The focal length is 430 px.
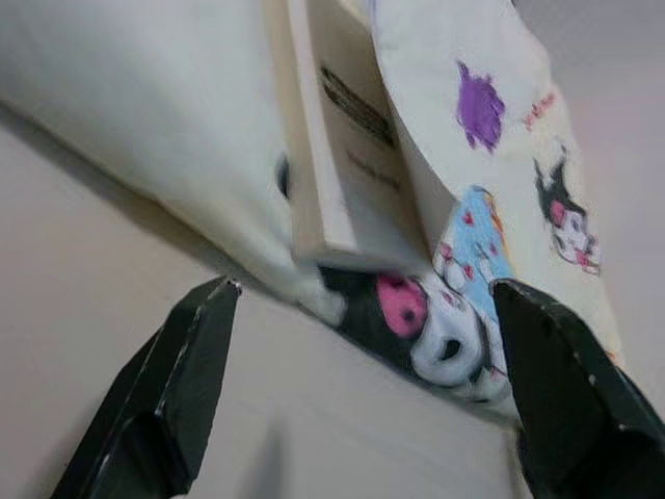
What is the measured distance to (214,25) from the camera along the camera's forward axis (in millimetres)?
159

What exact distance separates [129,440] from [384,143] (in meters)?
0.213

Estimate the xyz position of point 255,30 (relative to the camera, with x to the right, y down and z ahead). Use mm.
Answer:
(-35, -95, 184)

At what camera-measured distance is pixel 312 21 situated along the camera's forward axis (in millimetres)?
226

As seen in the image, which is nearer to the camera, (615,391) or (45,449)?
(615,391)

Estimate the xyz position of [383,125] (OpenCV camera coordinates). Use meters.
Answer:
(0.030, -0.074, 0.252)

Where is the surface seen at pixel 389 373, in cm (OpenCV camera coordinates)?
(3.3, 7.5, 24.9)

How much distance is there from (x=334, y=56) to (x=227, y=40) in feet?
0.272

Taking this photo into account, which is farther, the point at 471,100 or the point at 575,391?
the point at 471,100

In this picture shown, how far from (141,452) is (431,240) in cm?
19.9

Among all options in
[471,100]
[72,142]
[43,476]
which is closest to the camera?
[43,476]

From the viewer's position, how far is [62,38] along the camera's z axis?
126 mm

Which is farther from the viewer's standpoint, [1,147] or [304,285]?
[304,285]

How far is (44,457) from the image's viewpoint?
111 mm

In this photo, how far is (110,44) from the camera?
0.132 meters

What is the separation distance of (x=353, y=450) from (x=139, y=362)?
162 mm

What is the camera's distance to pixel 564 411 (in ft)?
0.244

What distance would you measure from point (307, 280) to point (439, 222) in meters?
0.077

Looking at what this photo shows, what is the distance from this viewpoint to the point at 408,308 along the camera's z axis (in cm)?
25.2

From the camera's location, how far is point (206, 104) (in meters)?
0.154

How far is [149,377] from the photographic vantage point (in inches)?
2.72

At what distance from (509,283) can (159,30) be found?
0.442ft

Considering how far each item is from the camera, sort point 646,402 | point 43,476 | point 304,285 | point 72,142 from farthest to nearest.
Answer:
1. point 304,285
2. point 72,142
3. point 43,476
4. point 646,402
